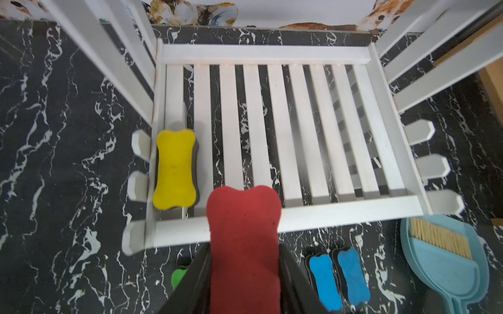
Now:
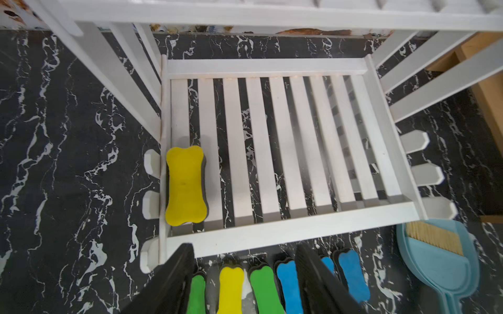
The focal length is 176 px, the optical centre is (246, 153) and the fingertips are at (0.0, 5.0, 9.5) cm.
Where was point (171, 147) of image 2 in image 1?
[162, 131]
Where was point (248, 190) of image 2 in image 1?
[241, 181]
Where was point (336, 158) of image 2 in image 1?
[336, 152]
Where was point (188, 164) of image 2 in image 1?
[179, 147]
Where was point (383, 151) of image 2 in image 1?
[385, 143]
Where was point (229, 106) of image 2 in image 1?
[225, 93]
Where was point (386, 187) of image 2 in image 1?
[389, 181]
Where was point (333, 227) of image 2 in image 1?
[329, 218]
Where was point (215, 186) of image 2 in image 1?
[207, 172]
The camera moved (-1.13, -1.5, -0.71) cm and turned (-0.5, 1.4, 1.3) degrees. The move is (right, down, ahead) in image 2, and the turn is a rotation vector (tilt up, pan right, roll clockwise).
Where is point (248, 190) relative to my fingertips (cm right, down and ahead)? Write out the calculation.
Match in image 1: (241, 181)
Lens distortion: small
Corrected for the turn = (241, 181) rotated by (0.5, -1.4, -1.3) degrees = (237, 180)
Parallax in x = 237 - 248 = -11 px
Pixels from centre = 237 - 246 = -9 px
Depth = (focal length * move right - pixels from centre * move ahead) / parallax = (176 * (-1.13) - (-9) * (-0.71)) / (-11) = (-198.88 - 6.39) / (-11) = -205.27 / (-11) = 18.7 cm
Right of the camera: about 0.2 cm
Down from the camera: about 3.7 cm
From the fingertips = (right, down, depth) - fingertips = (0.2, 3.7, 18.7) - (0.0, 5.0, 9.5) = (0.2, -1.3, 9.2) cm
If I closed now, would that point be between the fingertips? no
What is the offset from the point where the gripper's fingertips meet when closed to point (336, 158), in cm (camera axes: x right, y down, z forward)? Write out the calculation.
Match in image 1: (336, 152)
Lens distortion: small
Corrected for the turn = (336, 152) rotated by (0.5, -1.4, -1.3) degrees = (331, 149)
Parallax in y = 149 - 158 = -9 px, too small to triangulate
Estimated depth: about 21.4 cm
Right of the camera = (x - centre x) * depth / focal length = (336 - 246) * 21.4 / 176 = 10.9 cm
Down from the camera = (y - centre y) * depth / focal length = (158 - 153) * 21.4 / 176 = 0.6 cm
From the fingertips = (right, down, depth) - fingertips = (10.9, 0.6, 21.4) - (0.0, 5.0, 9.5) = (10.9, -4.4, 11.9) cm
If I closed now, would that point be between the fingertips? no
